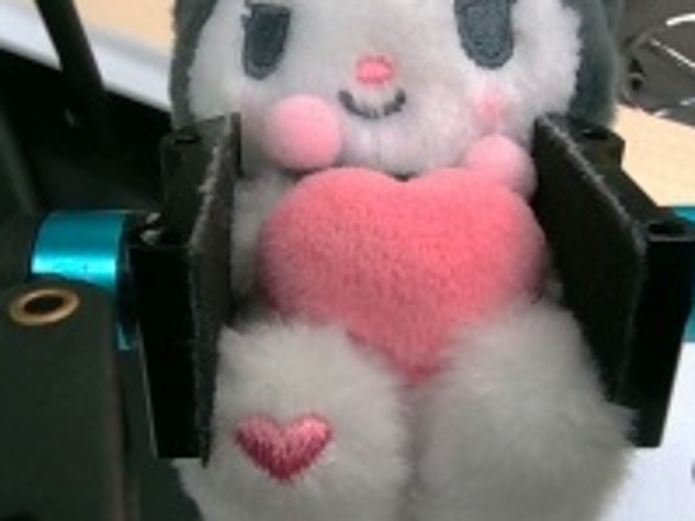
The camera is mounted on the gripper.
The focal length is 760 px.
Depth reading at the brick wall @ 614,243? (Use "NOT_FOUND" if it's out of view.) NOT_FOUND
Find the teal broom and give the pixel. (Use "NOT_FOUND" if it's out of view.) NOT_FOUND
How far does pixel 337,236 sit from the small plush toy @ 389,236? (Use "NOT_FOUND" if it's out of view.) 0.006 m
Tell me if pixel 431,337 is nearer to the camera than 0.13 m. Answer yes or no. yes
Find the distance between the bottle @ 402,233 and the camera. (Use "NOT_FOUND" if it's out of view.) NOT_FOUND
